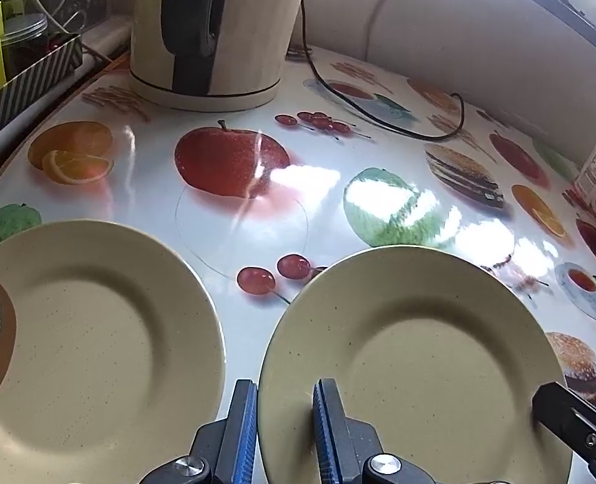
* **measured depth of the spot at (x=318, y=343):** 13.2 centimeters
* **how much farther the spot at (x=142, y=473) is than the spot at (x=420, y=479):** 5.2 centimeters
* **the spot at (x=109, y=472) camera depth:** 11.6 centimeters
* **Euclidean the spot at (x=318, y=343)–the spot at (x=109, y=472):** 9.7 centimeters
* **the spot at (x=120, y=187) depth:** 22.6 centimeters
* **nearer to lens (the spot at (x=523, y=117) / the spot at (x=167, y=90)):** The spot at (x=167, y=90)
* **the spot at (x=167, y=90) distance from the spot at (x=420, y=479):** 31.1 centimeters
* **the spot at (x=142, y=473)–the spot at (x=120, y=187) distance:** 17.3 centimeters
